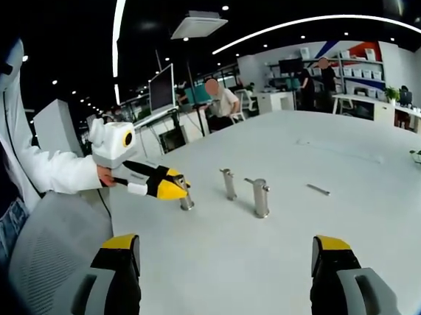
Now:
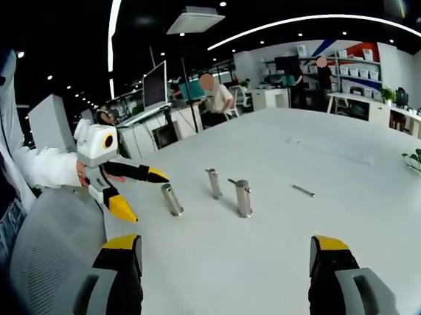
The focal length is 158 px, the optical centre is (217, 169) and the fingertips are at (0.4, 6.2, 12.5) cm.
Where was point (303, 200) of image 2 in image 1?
[319, 199]
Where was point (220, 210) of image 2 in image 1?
[235, 211]
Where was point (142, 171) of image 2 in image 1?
[160, 172]
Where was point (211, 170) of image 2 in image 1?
[226, 170]
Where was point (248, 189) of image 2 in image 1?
[266, 188]
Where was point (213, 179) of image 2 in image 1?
[228, 180]
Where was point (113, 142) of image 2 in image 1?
[132, 139]
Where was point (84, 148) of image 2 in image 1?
[102, 149]
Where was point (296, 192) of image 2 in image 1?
[311, 191]
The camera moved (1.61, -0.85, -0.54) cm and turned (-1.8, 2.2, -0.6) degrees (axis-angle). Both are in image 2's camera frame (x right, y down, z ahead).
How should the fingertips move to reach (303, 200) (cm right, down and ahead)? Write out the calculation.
Match in image 1: (319, 199)
Lens distortion: too large to triangulate
Estimated depth ≈ 25.1 cm
Right of the camera ≈ 15.6 cm
Down from the camera ≈ 5.7 cm
Offset = (right, down, depth) - fingertips = (15.6, 5.7, 25.1) - (0.4, 6.2, 12.5) = (15.2, -0.5, 12.6) cm
Is that point where the fingertips would close? no
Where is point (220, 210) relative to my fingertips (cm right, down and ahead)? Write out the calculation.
Match in image 1: (235, 211)
Lens distortion: small
With the camera's turn undone = (235, 211) rotated by (1.8, -2.2, 0.6) degrees = (228, 206)
Parallax in x = 228 - 220 = 8 px, too small to triangulate
Estimated depth ≈ 27.8 cm
Right of the camera ≈ 0.5 cm
Down from the camera ≈ 7.5 cm
Offset = (right, down, depth) - fingertips = (0.5, 7.5, 27.8) - (0.4, 6.2, 12.5) = (0.1, 1.3, 15.3) cm
Is that point where the fingertips would close? no
